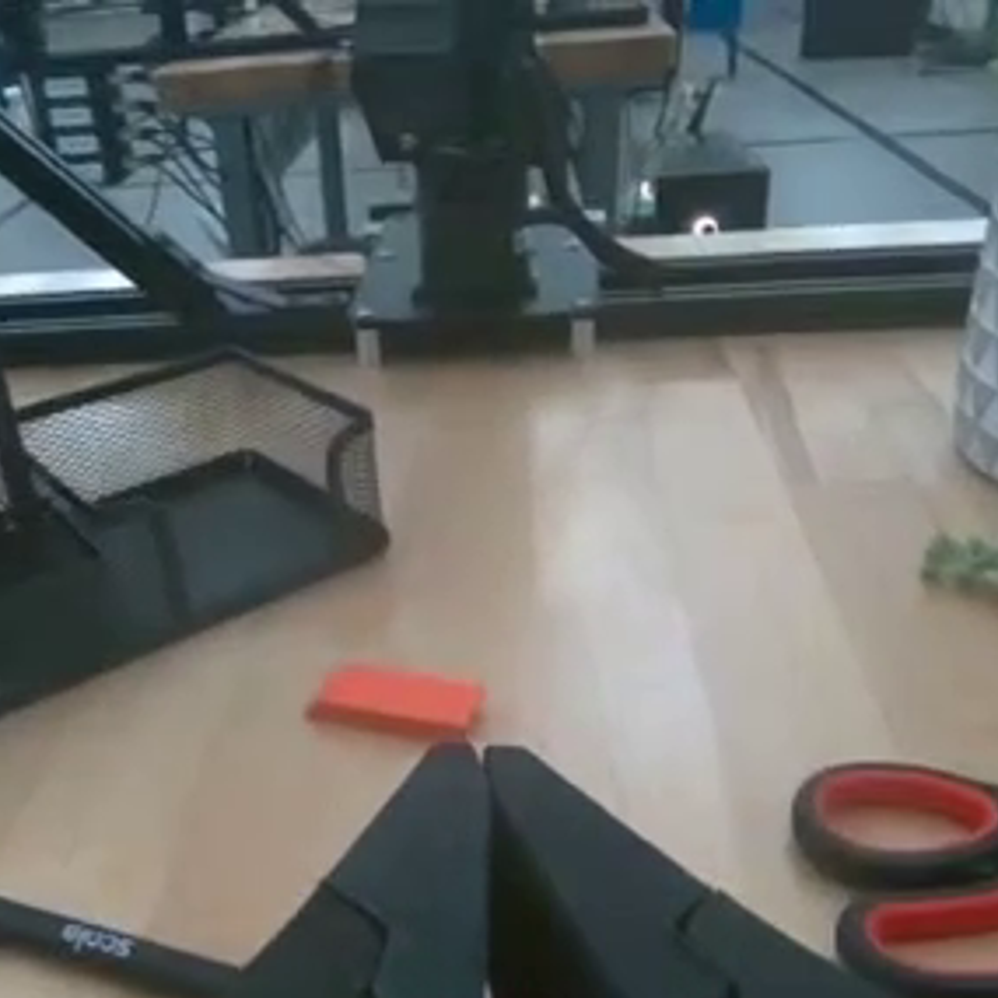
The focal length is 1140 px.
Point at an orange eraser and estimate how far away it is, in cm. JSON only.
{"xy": [400, 702], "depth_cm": 32.7}
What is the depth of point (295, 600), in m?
0.393
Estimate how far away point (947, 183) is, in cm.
330.2
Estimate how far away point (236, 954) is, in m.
0.261
